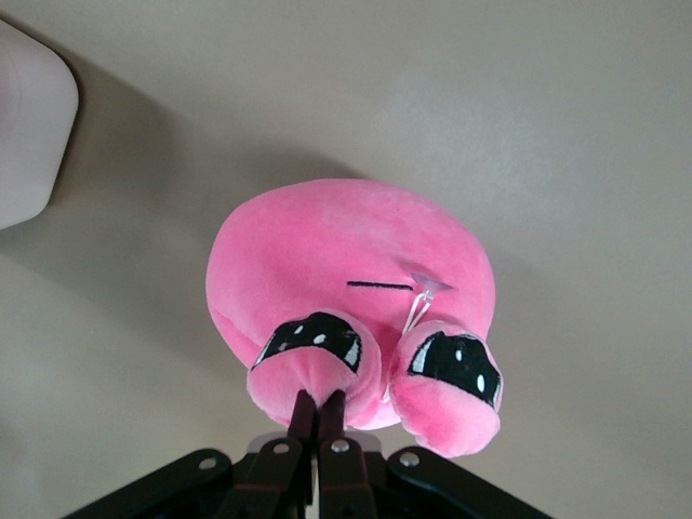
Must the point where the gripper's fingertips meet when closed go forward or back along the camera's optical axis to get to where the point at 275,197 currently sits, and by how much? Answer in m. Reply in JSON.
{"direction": "forward", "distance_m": 0.104}

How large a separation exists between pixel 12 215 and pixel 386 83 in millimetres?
400

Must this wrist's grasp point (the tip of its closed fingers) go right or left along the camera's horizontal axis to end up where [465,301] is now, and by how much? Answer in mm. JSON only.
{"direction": "right", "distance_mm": 73}

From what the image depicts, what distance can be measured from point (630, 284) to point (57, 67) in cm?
62.2

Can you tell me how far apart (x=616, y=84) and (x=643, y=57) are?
3.1 centimetres

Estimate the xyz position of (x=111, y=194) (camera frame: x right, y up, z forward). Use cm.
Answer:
(-26.9, 7.6, 47.2)

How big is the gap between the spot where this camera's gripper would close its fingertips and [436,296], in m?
0.09

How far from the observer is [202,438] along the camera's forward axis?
0.55 meters

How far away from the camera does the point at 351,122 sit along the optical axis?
43.0 cm

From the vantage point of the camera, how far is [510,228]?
1.463 ft

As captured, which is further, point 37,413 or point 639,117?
point 37,413

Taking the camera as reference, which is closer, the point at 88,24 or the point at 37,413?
the point at 88,24

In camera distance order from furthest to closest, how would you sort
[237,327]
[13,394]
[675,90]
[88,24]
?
[13,394] > [88,24] > [675,90] > [237,327]

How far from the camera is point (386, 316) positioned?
20.3 cm

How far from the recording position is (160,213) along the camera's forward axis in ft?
1.55

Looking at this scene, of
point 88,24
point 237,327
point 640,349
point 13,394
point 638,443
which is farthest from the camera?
point 13,394

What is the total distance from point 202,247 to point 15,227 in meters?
0.23

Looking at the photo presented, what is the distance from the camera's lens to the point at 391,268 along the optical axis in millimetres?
220

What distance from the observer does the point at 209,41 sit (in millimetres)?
419

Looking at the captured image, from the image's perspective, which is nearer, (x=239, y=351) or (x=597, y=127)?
(x=239, y=351)

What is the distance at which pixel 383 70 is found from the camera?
0.41m

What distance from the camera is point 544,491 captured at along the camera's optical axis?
532mm

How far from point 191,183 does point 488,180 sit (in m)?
0.32

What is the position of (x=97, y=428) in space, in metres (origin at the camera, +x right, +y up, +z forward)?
(-0.340, -0.227, 0.562)

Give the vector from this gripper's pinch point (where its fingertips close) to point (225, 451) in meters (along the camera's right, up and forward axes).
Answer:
(-0.154, -0.195, 0.393)

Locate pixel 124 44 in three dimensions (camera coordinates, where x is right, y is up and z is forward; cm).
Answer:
(-23.0, 22.3, 42.6)

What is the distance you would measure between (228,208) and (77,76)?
20.8 centimetres
